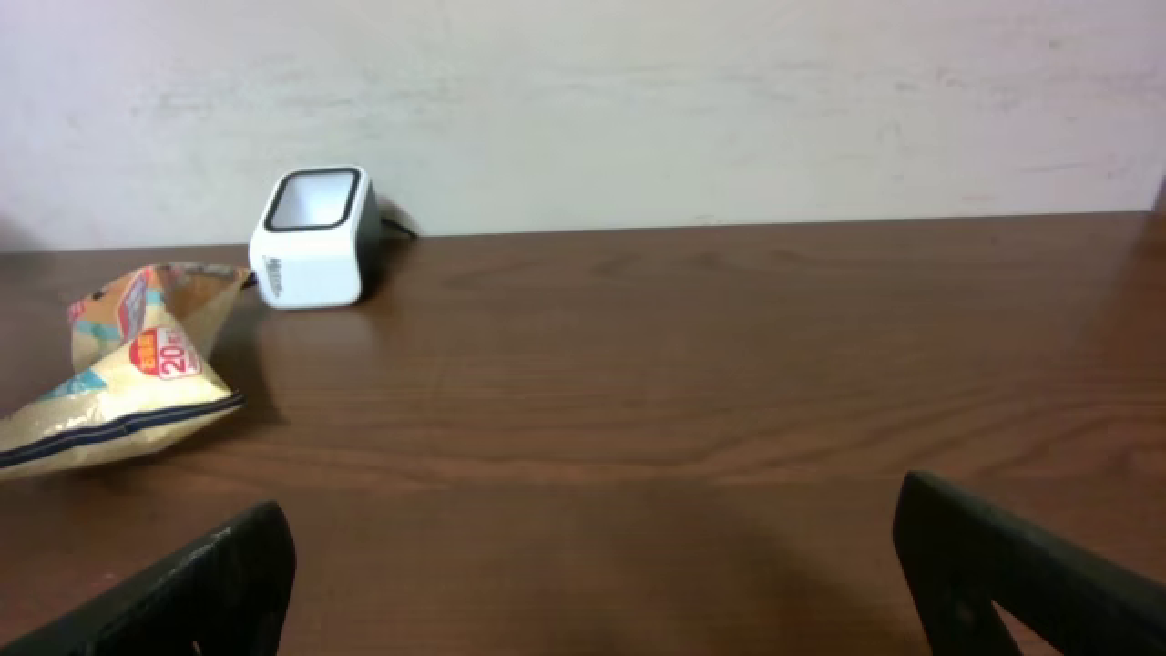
Input: Hey, how wide's the white barcode scanner at <314, 252>?
a) 16.0 inches
b) 2.1 inches
c) 8.1 inches
d) 4.1 inches
Output: d
Input: How far from the camera would you say the white barcode scanner at <314, 252> is?
a) 18.5 inches
b) 37.2 inches
Output: a
